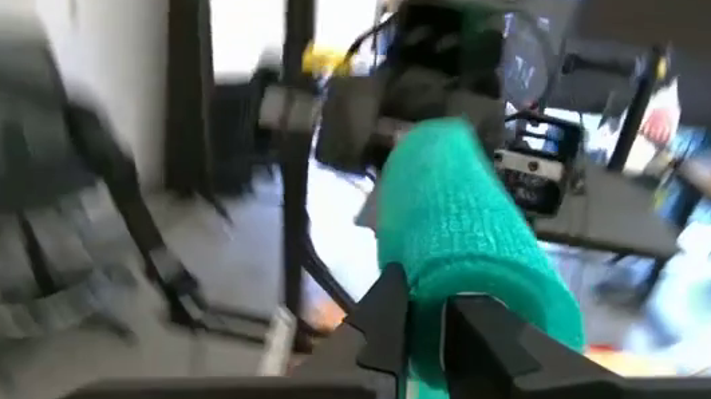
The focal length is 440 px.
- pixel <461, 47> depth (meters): 0.2
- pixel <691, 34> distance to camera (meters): 2.6
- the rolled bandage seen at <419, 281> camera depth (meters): 0.1
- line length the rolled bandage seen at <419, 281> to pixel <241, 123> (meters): 2.8
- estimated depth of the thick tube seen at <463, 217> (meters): 0.1
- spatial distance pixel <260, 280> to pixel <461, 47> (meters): 2.1
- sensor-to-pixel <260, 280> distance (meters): 2.1
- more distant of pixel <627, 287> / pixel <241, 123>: pixel <241, 123>
